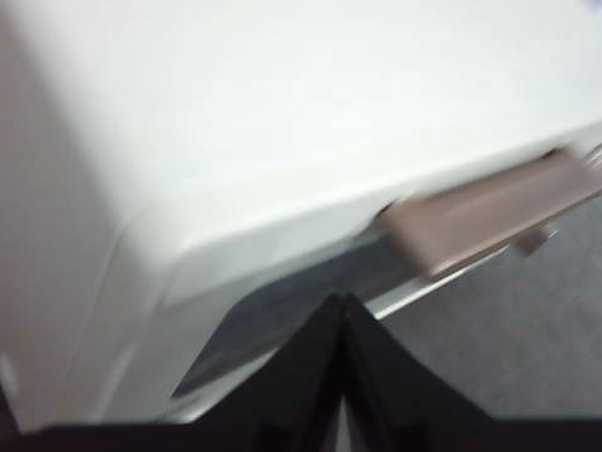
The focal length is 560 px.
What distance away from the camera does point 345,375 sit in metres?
0.12

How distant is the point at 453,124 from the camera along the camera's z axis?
0.19 m

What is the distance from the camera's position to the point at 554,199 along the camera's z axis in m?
0.22

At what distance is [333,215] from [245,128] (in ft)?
0.11

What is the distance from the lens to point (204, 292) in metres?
0.15

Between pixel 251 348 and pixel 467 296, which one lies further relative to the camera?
pixel 467 296

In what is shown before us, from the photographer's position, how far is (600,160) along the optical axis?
347mm

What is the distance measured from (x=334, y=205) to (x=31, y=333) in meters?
0.12

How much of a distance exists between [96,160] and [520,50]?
0.21 meters

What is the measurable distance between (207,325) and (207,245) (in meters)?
0.06

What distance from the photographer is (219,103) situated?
0.14 meters

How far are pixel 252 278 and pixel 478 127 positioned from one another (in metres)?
0.10

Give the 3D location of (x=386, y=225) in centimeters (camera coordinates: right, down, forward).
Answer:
(2.7, 0.0, 17.7)

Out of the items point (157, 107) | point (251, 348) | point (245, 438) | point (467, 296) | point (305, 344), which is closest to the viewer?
point (245, 438)

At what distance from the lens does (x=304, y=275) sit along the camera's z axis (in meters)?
0.19

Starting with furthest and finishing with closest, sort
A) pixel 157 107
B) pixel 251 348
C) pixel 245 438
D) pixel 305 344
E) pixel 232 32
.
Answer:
pixel 251 348 > pixel 232 32 > pixel 157 107 > pixel 305 344 > pixel 245 438

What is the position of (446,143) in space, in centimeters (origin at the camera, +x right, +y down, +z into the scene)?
(4.8, -2.7, 18.2)

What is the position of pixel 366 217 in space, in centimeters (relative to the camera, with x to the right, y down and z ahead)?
(2.1, -0.3, 17.5)

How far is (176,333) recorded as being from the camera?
158mm

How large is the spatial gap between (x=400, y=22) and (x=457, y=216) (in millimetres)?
85

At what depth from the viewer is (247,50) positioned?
164 mm

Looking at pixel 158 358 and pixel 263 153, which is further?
pixel 158 358
